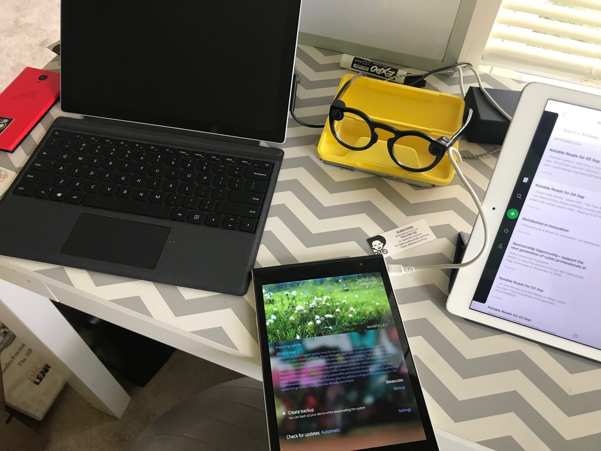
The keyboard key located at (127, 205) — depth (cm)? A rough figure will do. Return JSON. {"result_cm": 59}
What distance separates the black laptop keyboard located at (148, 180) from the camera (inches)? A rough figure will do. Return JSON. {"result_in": 24}
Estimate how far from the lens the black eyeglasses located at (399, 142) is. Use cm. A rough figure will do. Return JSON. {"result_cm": 64}
